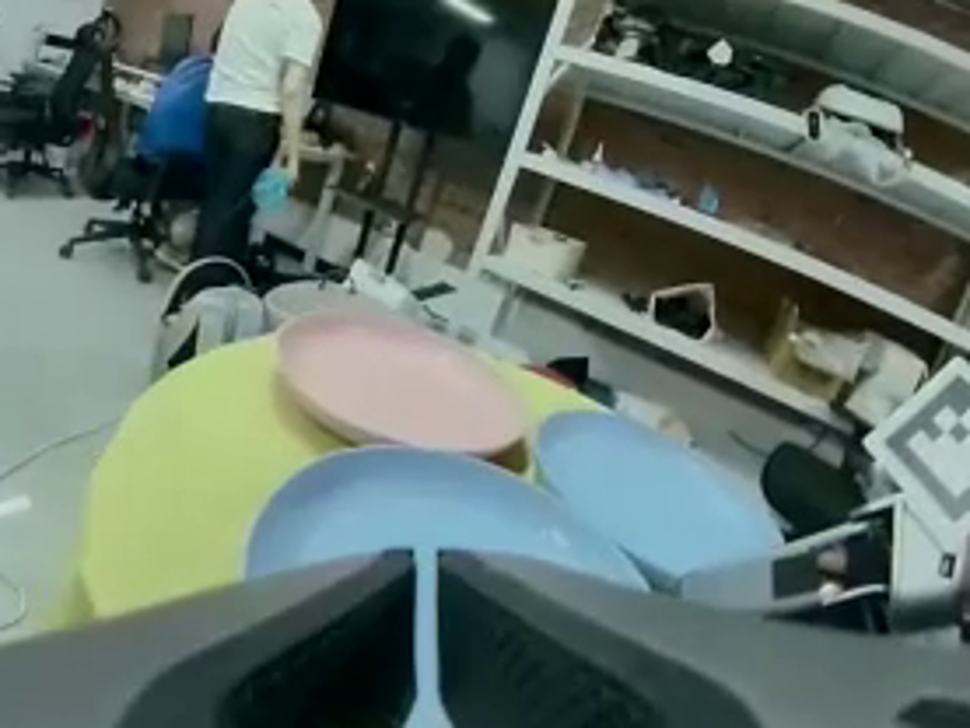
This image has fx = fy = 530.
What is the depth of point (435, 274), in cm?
283.6
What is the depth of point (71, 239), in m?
2.21
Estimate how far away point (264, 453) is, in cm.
37.0
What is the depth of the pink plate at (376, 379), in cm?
54.6
